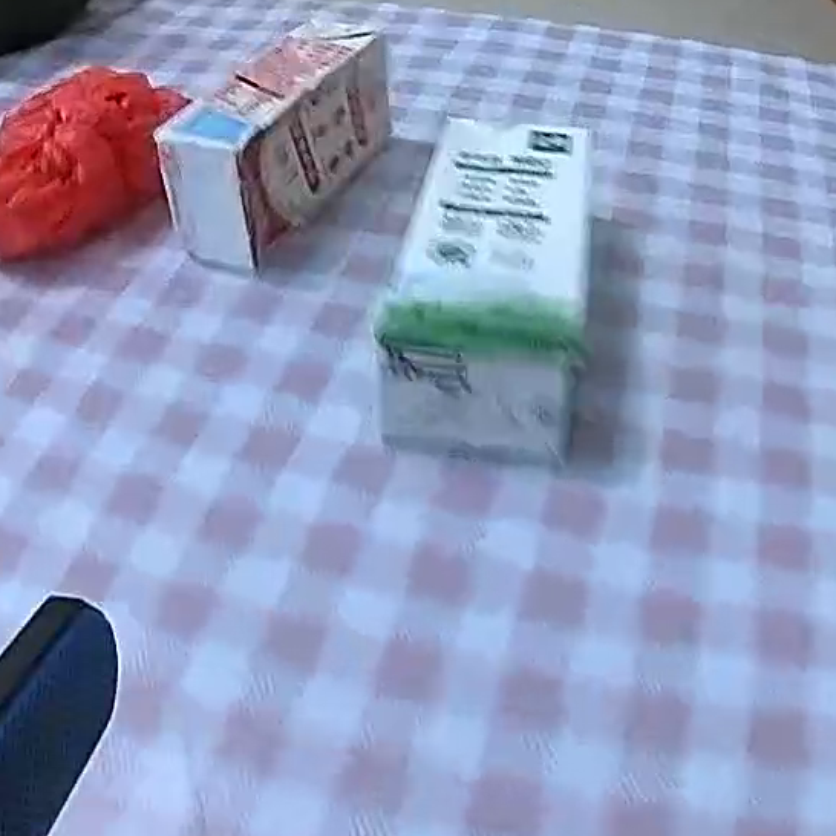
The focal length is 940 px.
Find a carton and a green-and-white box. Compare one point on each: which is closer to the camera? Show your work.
Carton: pixel (253, 160), depth ~ 29.8 cm
Green-and-white box: pixel (483, 319), depth ~ 24.3 cm
Compare the depths: 24.3 < 29.8
Closer to the camera: green-and-white box
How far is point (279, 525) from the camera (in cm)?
23.6
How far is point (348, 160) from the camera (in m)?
0.360
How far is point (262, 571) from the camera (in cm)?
22.5
